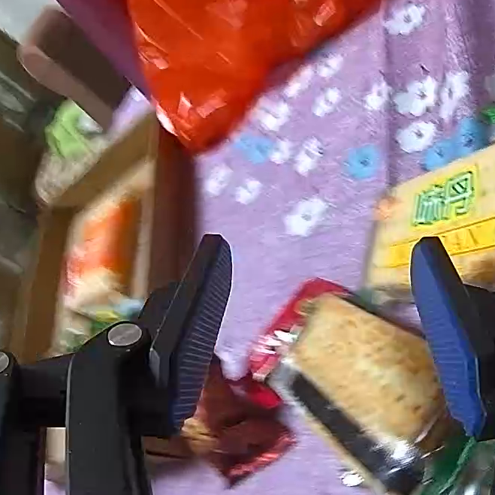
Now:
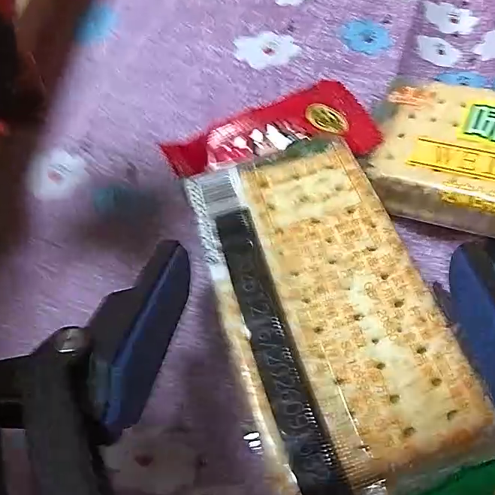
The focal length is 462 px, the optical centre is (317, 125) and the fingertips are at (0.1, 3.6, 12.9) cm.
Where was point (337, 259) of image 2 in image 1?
[347, 354]
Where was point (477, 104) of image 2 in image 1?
[418, 193]
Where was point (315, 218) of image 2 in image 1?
[330, 345]
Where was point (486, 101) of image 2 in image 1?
[423, 186]
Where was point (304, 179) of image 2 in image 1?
[318, 331]
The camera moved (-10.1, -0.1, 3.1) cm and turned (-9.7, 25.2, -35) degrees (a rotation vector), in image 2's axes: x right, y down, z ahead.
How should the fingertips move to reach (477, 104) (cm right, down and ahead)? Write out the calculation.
Match in image 1: (418, 193)
Lens distortion: small
With the camera's turn undone = (418, 193) rotated by (9.7, -25.2, 35) degrees = (189, 102)
Disparity in x = 189 − 477 = -288 px
Pixels from centre = 189 − 317 = -128 px
Depth = (focal length × move right − pixels from centre × move ahead) ÷ disparity = (462 × (-10.1) − (-128) × 3.1) ÷ (-288) = (-4666.2 − (-396.8)) ÷ (-288) = -4269.4 ÷ (-288) = 14.8 cm
Right of the camera ≈ 5.4 cm
Down from the camera ≈ -0.7 cm
From the fingertips = (right, down, depth) − fingertips = (5.4, -0.7, 14.8) − (0.1, 3.6, 12.9) = (5.3, -4.3, 1.9) cm
Would closing now pinch that exact spot? no
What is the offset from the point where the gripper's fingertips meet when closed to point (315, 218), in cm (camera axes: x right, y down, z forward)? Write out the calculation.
Match in image 1: (330, 345)
Lens distortion: noticeable, but triangulation still works here
With the camera's turn undone = (330, 345) rotated by (9.7, -25.2, 35) degrees = (12, 185)
Disparity in x = 12 − 315 = -303 px
Pixels from centre = 12 − 317 = -305 px
Depth = (focal length × move right − pixels from centre × move ahead) ÷ disparity = (462 × (-10.1) − (-305) × 3.1) ÷ (-303) = (-4666.2 − (-945.5)) ÷ (-303) = -3720.7 ÷ (-303) = 12.3 cm
Right of the camera = (x − centre x) × depth ÷ focal length = (315 − 317) × 12.3 ÷ 462 = -0.1 cm
Down from the camera = (y − centre y) × depth ÷ focal length = (218 − 125) × 12.3 ÷ 462 = 2.5 cm
From the fingertips = (right, down, depth) − fingertips = (-0.1, 2.5, 12.3) − (0.1, 3.6, 12.9) = (-0.2, -1.1, -0.6) cm
Would closing now pinch that exact spot? maybe
